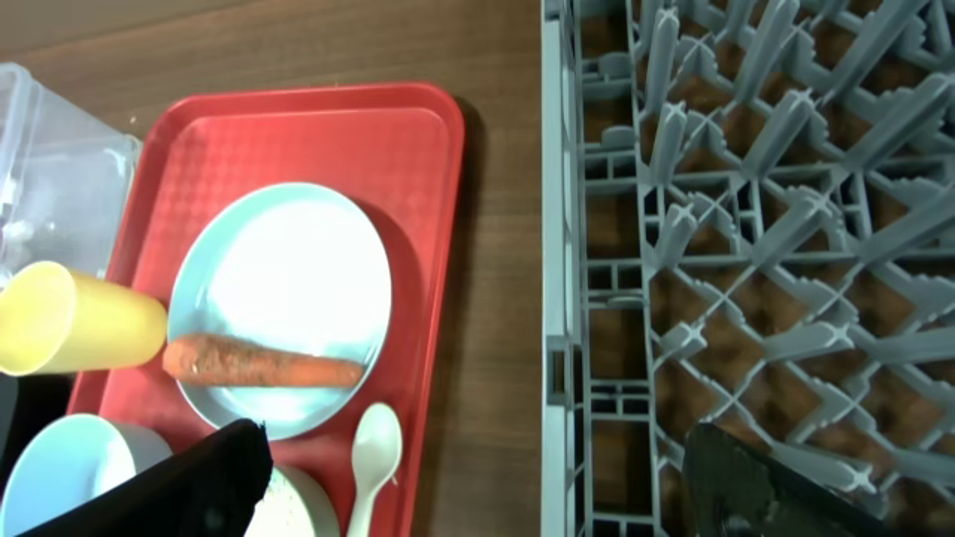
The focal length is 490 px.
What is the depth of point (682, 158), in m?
0.300
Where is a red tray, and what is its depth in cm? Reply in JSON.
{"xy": [366, 140], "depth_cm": 38.0}
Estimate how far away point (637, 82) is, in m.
0.313
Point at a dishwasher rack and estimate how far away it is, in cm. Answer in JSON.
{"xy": [803, 224], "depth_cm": 20.9}
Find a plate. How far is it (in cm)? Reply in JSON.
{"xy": [284, 281], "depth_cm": 36.6}
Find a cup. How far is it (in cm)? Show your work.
Location: (81, 325)
Opposite edges: (83, 275), (83, 369)
Span in the image = 369 - 275 = 94 px
Physical span ≈ 6.6 cm
Depth = focal length × physical span / span in the image = 490 × 6.6 / 94 = 34.4 cm
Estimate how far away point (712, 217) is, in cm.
27.6
